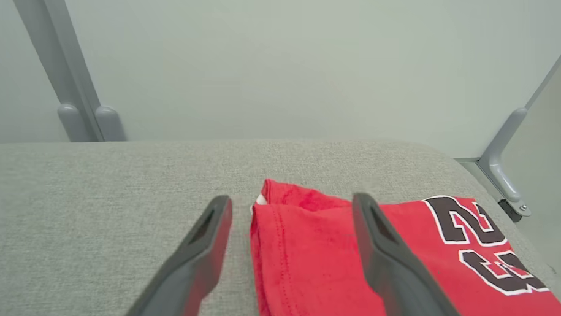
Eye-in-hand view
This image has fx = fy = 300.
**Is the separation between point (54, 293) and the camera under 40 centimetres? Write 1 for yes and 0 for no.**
1

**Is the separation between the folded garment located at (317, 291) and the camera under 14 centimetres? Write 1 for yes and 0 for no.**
0

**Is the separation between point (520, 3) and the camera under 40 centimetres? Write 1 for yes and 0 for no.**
0

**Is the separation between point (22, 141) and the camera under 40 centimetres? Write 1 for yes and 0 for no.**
0

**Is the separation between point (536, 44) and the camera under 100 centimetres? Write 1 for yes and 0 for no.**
1

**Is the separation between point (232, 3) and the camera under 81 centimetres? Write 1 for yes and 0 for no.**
1

